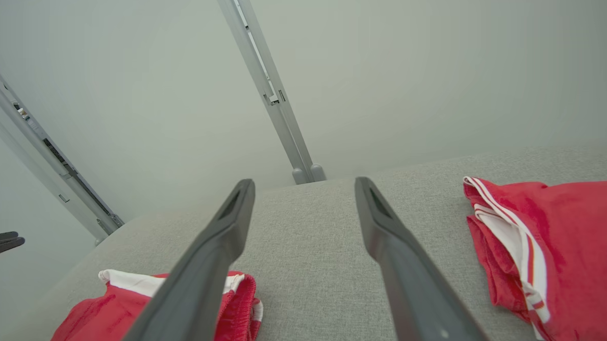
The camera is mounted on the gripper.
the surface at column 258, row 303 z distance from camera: 26.8 centimetres.
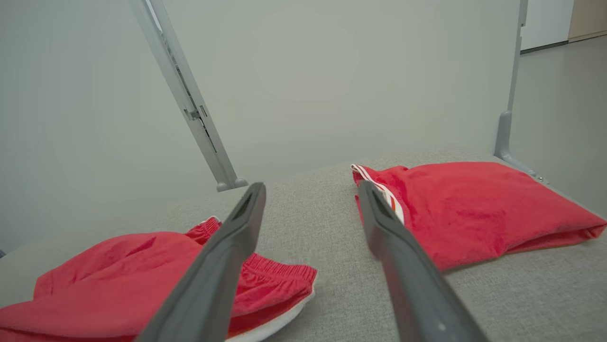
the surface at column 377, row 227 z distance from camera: 8.3 centimetres.
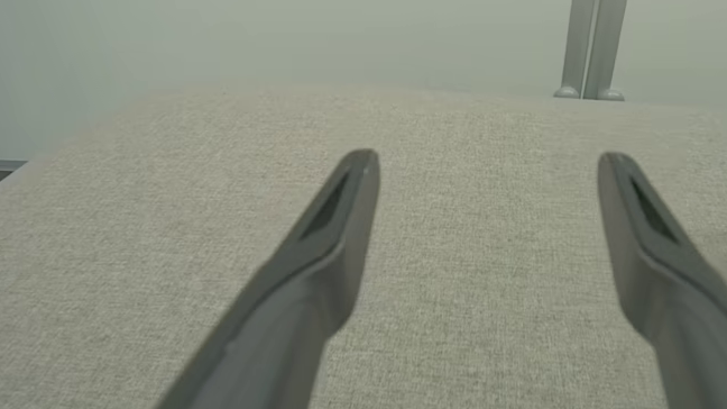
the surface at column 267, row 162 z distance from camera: 38.5 centimetres.
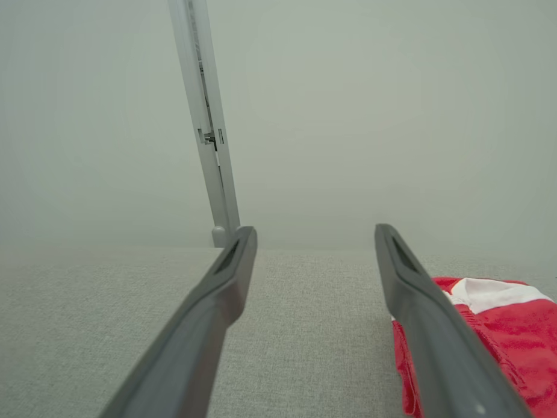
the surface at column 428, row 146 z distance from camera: 65.0 centimetres.
